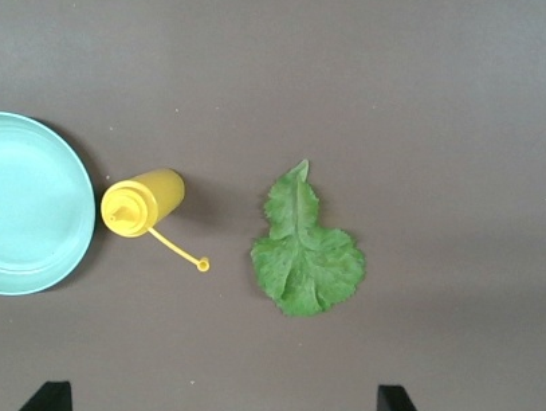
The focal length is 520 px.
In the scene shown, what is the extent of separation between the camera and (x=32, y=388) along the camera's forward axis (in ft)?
1.99

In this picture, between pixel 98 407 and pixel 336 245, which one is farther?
pixel 98 407

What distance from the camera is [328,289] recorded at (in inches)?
22.56

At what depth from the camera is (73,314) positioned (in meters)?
0.59

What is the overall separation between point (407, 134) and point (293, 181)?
0.427 ft

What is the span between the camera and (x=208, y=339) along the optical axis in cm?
59.3

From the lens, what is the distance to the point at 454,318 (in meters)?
0.58

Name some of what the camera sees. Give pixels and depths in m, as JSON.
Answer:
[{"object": "lettuce leaf", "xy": [305, 247], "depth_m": 0.560}]

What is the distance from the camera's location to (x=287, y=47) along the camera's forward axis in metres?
0.54

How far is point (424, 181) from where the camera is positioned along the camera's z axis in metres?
0.56

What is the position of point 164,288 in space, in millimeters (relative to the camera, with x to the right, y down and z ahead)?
(-123, 93, 583)

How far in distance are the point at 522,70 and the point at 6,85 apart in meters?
0.54

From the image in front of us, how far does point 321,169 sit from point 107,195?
0.23 metres

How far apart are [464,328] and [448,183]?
0.546ft

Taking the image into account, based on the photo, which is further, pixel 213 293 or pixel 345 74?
pixel 213 293

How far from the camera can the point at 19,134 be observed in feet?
1.79

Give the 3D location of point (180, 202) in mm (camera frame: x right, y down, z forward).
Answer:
(-96, -3, 539)
